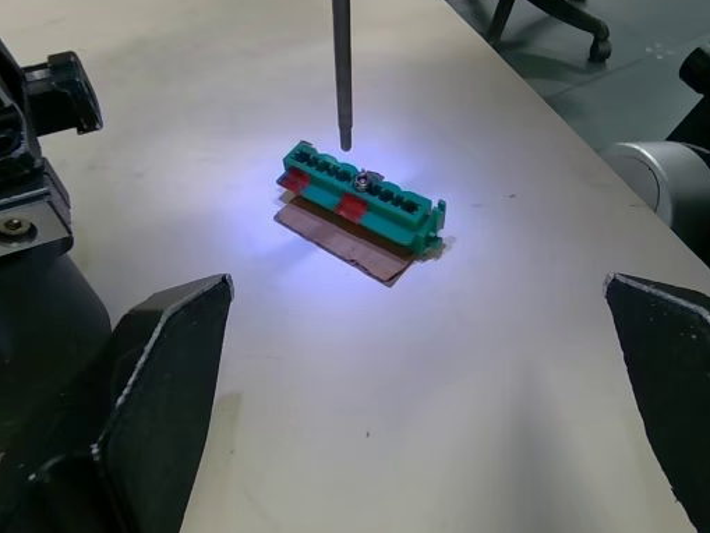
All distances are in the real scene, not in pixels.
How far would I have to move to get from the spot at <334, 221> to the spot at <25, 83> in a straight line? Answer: 84mm.
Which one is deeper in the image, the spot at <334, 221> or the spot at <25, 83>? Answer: The spot at <334, 221>.
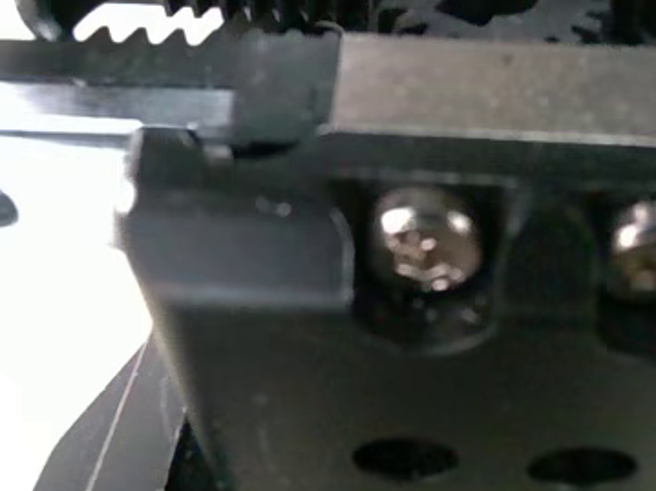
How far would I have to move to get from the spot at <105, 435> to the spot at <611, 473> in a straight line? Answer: 47mm.
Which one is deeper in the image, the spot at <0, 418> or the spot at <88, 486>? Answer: The spot at <0, 418>.
